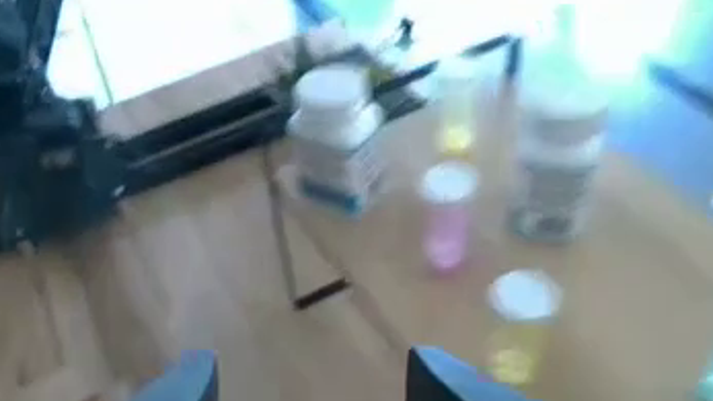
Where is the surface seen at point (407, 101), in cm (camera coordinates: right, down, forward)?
(3.5, -7.1, 51.2)

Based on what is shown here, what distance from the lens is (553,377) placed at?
33.4 centimetres

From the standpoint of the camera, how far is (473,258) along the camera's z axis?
0.393 m

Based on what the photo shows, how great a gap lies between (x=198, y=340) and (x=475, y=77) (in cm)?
29.8

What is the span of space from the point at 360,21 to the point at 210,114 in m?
1.942

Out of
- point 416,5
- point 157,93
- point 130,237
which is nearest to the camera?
point 130,237

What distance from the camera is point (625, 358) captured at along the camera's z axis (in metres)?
0.340

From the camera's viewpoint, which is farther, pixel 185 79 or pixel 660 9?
pixel 660 9

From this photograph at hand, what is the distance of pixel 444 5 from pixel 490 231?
7.673 ft

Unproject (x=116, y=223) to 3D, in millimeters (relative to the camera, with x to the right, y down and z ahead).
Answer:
(-242, 22, 646)

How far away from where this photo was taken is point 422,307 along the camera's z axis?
0.368 metres

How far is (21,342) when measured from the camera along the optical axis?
542mm

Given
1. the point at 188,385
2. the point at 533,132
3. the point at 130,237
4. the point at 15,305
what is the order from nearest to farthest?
the point at 188,385 < the point at 533,132 < the point at 15,305 < the point at 130,237

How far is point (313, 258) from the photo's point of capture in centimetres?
59.8

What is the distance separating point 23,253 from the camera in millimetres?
621

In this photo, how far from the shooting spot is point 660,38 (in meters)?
2.312

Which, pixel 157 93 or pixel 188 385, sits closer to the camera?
pixel 188 385

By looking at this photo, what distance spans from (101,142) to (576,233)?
0.493m

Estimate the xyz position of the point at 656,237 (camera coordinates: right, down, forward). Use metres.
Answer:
(0.165, 0.022, 0.398)

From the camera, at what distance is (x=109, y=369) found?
0.518 meters

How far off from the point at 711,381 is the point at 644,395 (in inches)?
1.11

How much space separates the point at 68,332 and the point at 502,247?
0.375 meters

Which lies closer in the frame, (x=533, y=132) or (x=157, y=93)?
(x=533, y=132)
